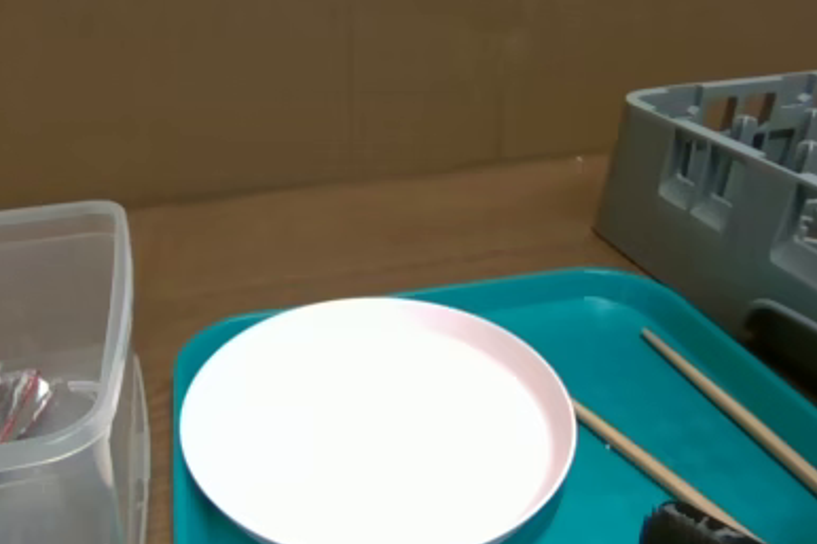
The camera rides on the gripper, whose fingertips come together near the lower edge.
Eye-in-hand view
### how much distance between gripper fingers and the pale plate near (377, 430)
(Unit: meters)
0.249 meters

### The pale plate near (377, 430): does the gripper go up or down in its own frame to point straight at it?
down

